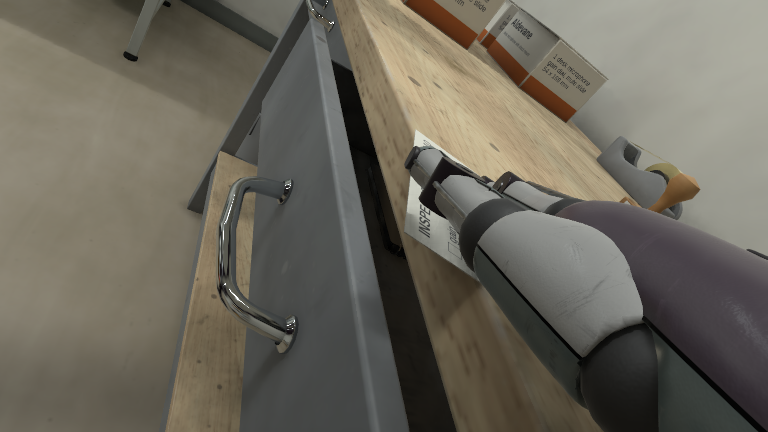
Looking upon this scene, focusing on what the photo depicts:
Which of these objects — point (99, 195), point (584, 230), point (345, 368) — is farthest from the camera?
point (99, 195)

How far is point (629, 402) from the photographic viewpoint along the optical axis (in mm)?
72

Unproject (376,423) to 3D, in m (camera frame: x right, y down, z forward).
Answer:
(-0.003, 0.073, 0.165)

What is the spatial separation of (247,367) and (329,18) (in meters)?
0.70

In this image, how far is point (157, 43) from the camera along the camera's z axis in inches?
81.97

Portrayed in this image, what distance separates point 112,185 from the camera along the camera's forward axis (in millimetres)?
1336

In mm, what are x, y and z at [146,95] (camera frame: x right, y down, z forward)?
(-889, -451, 1749)

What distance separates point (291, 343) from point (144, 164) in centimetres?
144.3

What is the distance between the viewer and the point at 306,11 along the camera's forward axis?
1.14 m

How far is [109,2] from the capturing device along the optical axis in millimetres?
2087

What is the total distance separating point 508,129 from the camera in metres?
0.50

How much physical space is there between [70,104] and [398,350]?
155.0 cm

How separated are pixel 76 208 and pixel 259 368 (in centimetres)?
119.2

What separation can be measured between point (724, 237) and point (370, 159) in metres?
0.58

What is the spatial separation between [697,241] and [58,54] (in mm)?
2010

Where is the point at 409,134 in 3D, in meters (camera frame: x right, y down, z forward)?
(0.016, -0.052, 0.296)

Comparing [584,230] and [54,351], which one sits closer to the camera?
[584,230]

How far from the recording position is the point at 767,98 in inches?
30.19

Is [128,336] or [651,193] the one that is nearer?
[651,193]

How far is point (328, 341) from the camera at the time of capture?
21.2 cm

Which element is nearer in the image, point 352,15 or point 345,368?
point 345,368

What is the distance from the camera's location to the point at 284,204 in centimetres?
34.1

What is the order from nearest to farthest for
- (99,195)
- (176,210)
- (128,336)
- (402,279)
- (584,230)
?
(584,230) < (402,279) < (128,336) < (99,195) < (176,210)
